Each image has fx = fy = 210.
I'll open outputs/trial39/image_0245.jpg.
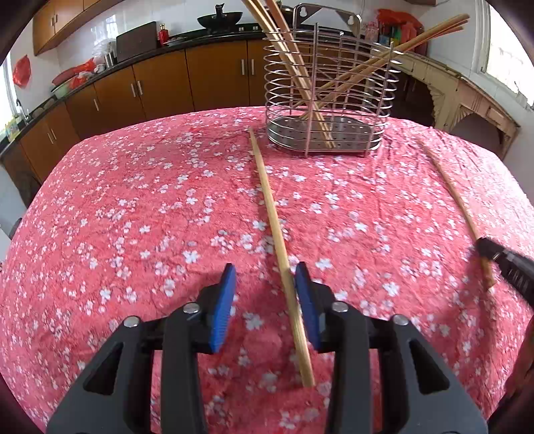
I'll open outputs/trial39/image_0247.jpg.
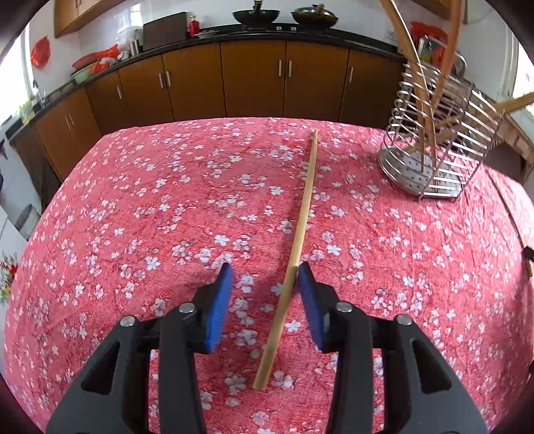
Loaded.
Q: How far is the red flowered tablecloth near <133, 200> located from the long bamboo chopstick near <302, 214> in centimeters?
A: 15.2
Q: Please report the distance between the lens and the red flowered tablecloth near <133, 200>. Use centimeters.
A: 16.4
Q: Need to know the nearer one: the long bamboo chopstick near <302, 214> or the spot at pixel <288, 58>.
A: long bamboo chopstick near <302, 214>
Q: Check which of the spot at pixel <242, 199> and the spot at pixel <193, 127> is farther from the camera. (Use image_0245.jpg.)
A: spot at pixel <193, 127>
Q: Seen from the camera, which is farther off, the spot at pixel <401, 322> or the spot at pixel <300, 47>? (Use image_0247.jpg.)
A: spot at pixel <300, 47>
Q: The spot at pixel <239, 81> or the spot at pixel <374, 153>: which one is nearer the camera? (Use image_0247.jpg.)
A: spot at pixel <374, 153>
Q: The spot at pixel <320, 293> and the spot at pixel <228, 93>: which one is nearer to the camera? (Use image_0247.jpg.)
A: spot at pixel <320, 293>
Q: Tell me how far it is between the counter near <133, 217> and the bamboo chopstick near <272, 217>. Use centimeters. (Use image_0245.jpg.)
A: 12.1
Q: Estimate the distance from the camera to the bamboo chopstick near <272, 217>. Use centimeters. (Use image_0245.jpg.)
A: 14.6
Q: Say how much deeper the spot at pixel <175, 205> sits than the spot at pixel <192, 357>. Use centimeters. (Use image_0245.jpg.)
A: 11.0
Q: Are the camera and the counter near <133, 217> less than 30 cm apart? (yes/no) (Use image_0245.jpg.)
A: Yes.
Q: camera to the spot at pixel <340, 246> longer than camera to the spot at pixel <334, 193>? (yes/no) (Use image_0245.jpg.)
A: No.
